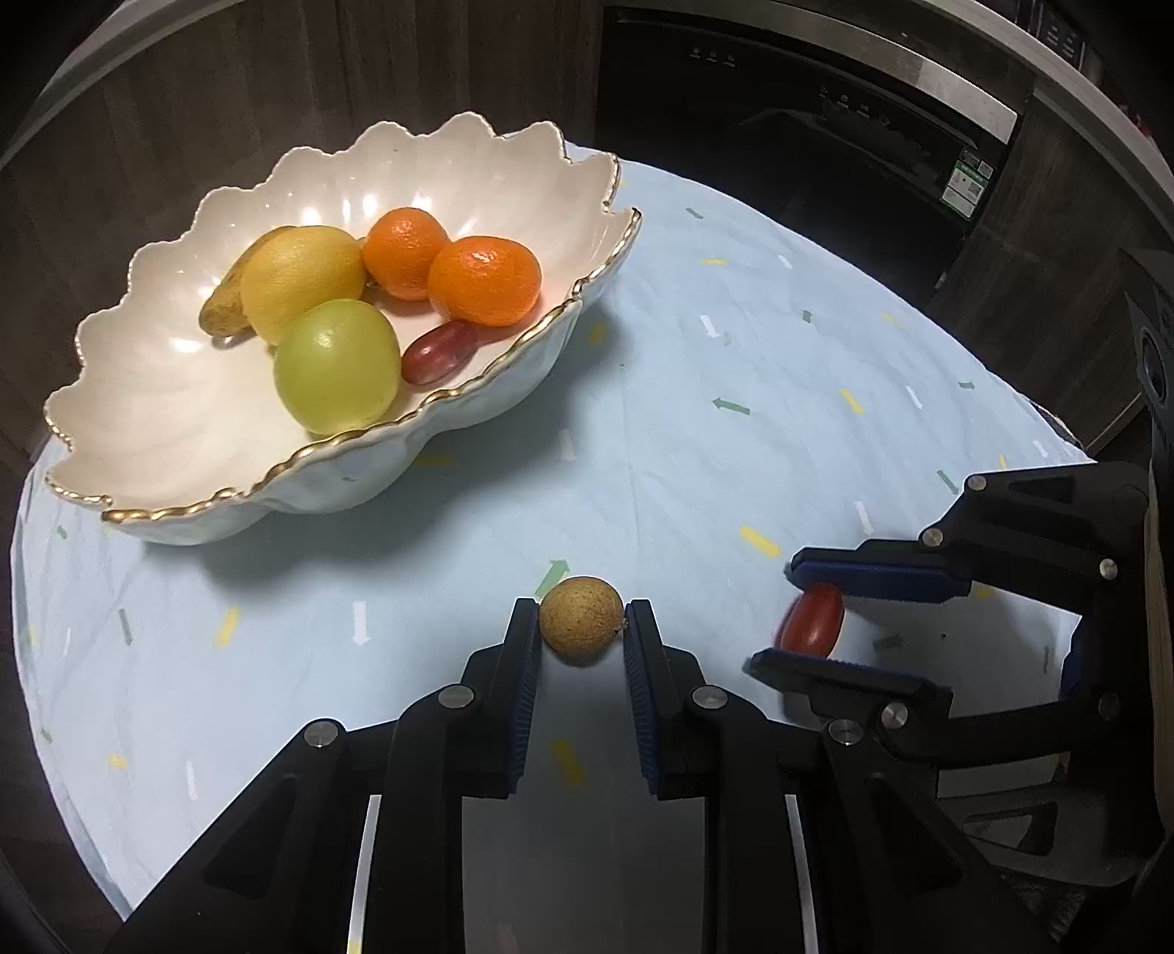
Q1. Suppose the photo is turned upside down. Does the small round brown fruit seen at (580,614) end up nearer the top than the lemon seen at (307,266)?
A1. yes

Q2. Which would be the incorrect pick if the instruction was 'take the one on the right in this view', the small round brown fruit seen at (580,614) or the green fruit seen at (336,365)?
A2. the green fruit

Q3. If this photo were rotated 90 degrees counterclockwise, would the lemon end up above or below the small round brown fruit seen at (580,614)?
A3. below

